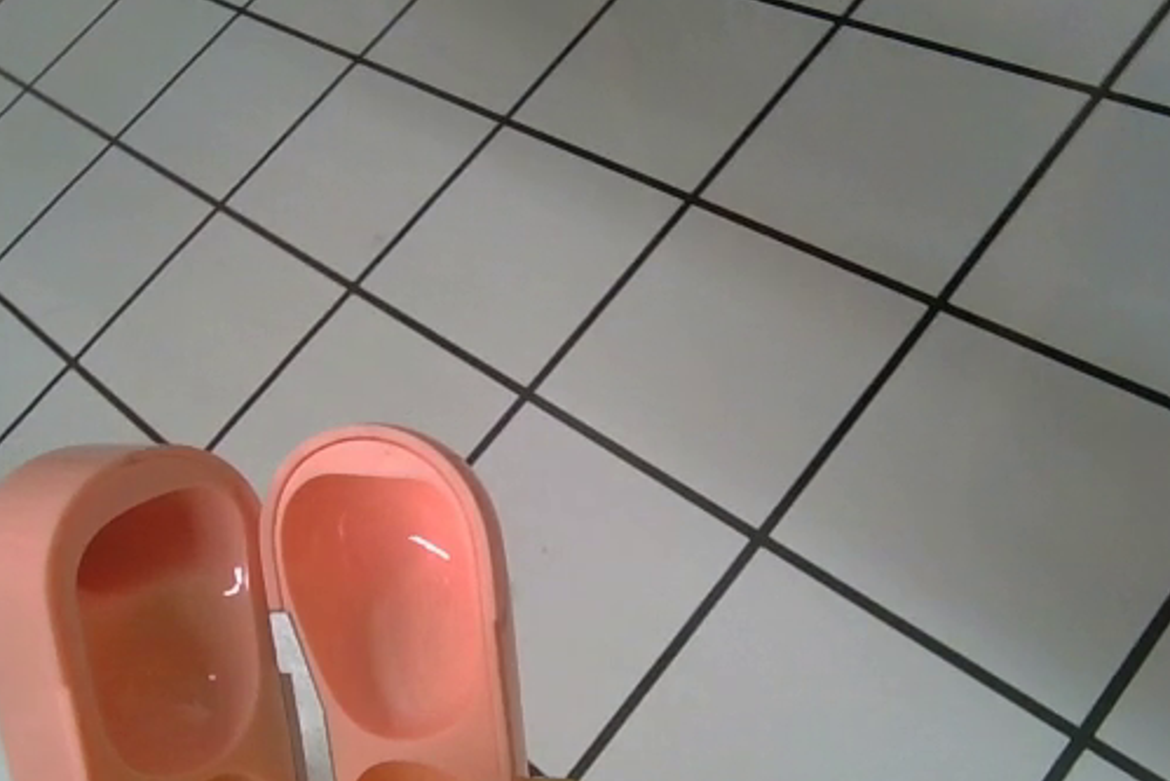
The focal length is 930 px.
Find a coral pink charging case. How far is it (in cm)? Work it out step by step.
Position in the image: (130, 568)
Edge pixels: (4, 740), (510, 616)
Size in the image = √((510 - 4)² + (740 - 616)²) = 521 px
True size ≈ 4.8 cm
Distance from the camera = focal length · true size / size in the image = 930 · 4.8 / 521 = 8.6 cm
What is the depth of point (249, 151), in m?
0.447
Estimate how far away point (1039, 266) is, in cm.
29.8
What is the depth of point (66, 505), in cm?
7.5
